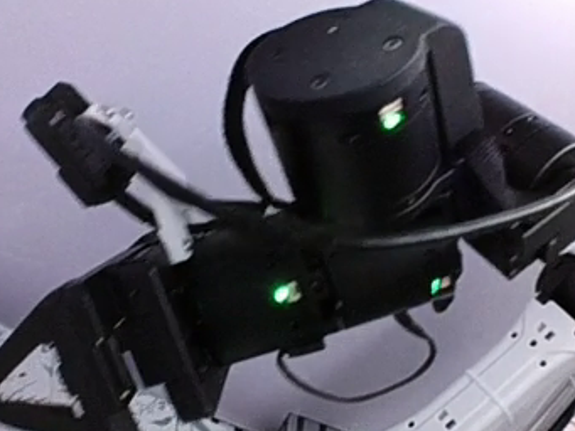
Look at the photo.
Q: quick q: the point at [304, 160] under 9 centimetres from the cam?
A: No
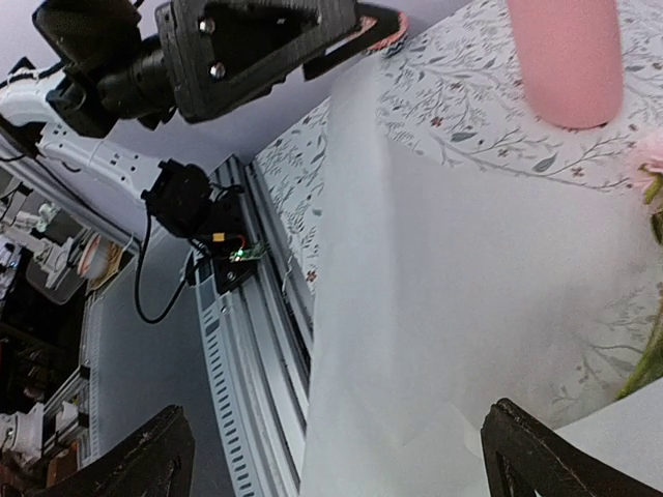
Q: quick q: the point at [336, 468] under 20 centimetres from the cam?
A: No
